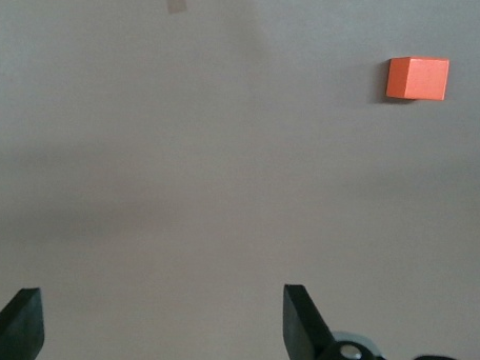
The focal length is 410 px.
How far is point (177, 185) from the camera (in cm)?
54.7
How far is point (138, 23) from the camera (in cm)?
51.2
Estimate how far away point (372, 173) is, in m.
0.546
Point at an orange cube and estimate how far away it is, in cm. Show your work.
Location: (417, 77)
Endpoints: (416, 98), (419, 57)
Apparent size = √((419 − 416)² + (98 − 57)²) = 41 px
True size ≈ 4.8 cm
Distance = focal length × true size / apparent size = 410 × 4.8 / 41 = 48.0 cm
